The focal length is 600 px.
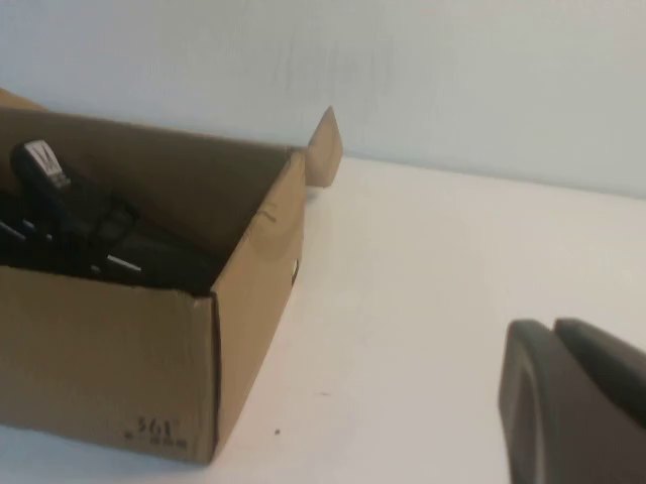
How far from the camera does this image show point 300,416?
0.391m

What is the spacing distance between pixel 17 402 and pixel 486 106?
0.606 meters

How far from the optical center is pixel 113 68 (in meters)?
0.809

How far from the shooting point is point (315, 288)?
0.518m

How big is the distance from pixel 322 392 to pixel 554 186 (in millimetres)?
511

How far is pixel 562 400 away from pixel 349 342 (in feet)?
1.236

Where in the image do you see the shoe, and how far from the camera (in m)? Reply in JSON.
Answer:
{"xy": [91, 237], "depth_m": 0.435}

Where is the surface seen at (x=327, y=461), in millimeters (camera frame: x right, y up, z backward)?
(8, -127, -363)

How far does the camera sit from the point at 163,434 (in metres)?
0.343

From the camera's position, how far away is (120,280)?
0.425m

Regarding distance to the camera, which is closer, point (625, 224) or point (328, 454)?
point (328, 454)

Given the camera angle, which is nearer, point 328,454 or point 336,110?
point 328,454

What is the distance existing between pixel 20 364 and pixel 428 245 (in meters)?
0.386

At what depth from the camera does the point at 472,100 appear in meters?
0.743

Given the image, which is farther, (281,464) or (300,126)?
(300,126)

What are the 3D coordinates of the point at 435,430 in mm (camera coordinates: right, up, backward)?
(78, -116, -390)

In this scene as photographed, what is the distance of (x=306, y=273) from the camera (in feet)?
1.762

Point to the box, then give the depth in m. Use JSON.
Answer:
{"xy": [101, 353], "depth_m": 0.314}

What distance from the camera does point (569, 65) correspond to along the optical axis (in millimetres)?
700
